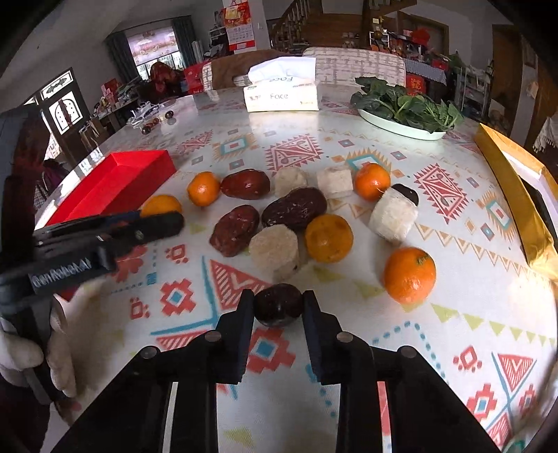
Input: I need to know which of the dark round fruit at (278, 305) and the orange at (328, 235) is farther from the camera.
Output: The orange.
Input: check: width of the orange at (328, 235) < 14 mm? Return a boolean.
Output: False
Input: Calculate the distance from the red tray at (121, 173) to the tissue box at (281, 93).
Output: 327 mm.
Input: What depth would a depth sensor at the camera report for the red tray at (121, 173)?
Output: 307 mm.
